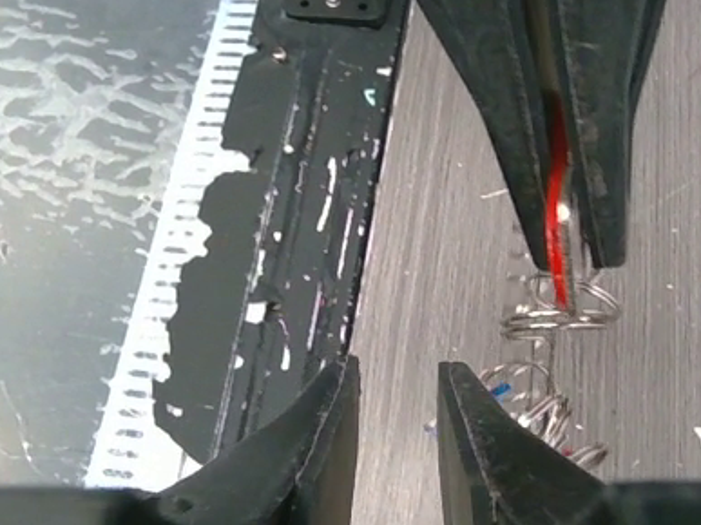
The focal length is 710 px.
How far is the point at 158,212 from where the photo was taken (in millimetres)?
448

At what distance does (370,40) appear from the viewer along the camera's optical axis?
475 millimetres

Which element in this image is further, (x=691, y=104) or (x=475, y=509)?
(x=691, y=104)

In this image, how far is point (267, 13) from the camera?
0.49 m

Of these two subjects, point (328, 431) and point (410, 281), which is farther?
point (410, 281)

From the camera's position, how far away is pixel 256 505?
73 millimetres

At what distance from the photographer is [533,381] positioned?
1.228ft

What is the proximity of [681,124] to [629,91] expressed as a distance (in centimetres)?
35.2

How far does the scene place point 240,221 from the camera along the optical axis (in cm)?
43.6

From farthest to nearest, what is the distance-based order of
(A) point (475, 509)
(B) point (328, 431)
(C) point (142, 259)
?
1. (C) point (142, 259)
2. (B) point (328, 431)
3. (A) point (475, 509)

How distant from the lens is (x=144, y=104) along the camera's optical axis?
0.48 metres

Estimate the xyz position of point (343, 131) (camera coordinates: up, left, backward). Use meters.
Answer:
(0.082, 0.004, -0.452)

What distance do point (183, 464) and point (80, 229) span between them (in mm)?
164

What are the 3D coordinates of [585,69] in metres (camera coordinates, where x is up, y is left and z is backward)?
(0.028, -0.035, -0.103)

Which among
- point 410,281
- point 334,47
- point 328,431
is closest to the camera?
point 328,431

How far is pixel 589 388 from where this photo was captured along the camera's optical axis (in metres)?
0.37

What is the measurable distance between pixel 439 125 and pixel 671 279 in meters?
0.17

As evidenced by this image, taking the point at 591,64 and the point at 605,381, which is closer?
the point at 591,64

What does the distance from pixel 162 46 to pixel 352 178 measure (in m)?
0.17

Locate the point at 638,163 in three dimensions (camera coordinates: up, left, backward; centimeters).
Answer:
(5.9, -17.1, -41.2)

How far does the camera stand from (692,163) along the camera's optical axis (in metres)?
0.41

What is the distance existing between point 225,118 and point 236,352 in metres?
0.16

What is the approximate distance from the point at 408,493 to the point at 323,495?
0.29m
